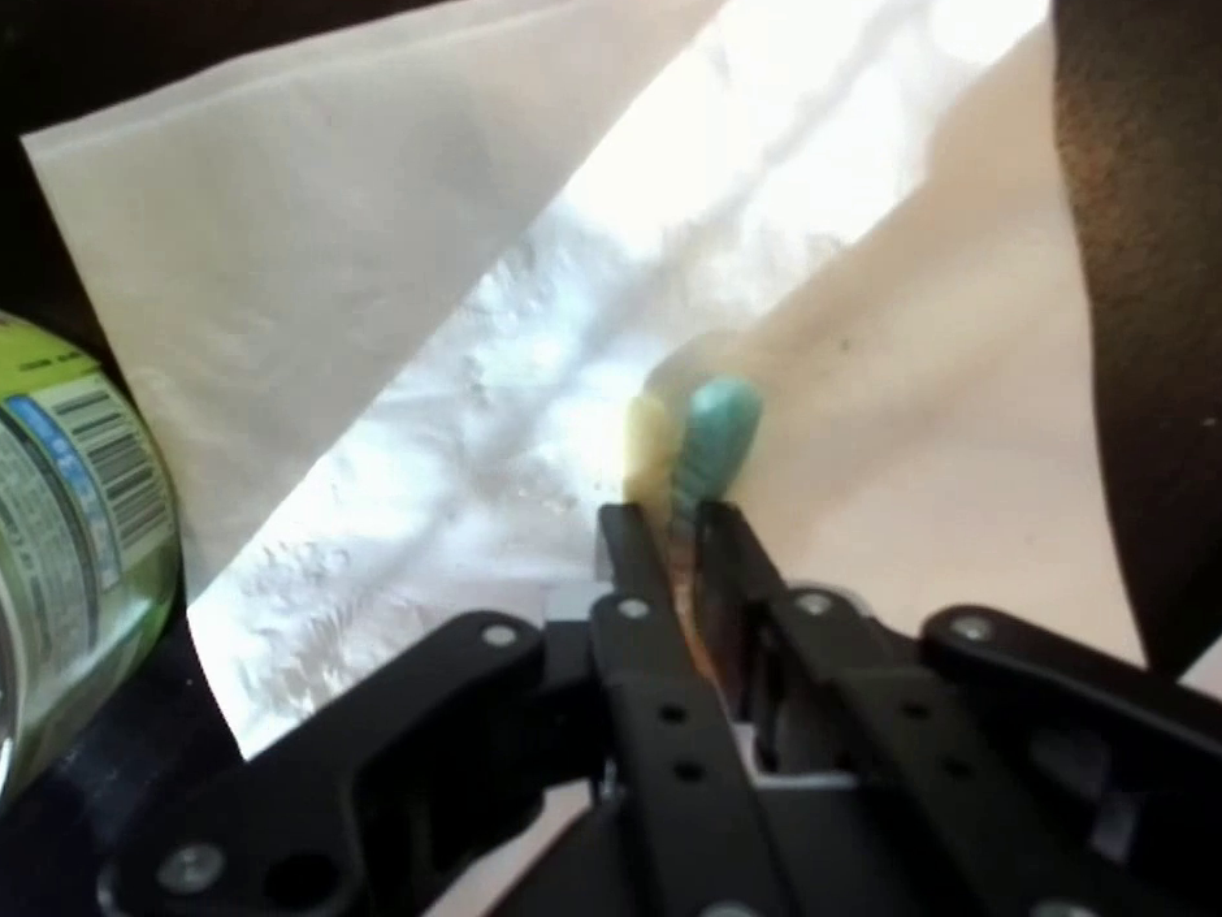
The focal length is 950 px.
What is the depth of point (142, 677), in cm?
18.7
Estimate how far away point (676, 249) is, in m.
0.17
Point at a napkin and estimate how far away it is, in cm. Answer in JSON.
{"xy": [414, 225], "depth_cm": 16.5}
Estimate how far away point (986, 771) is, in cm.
8.9
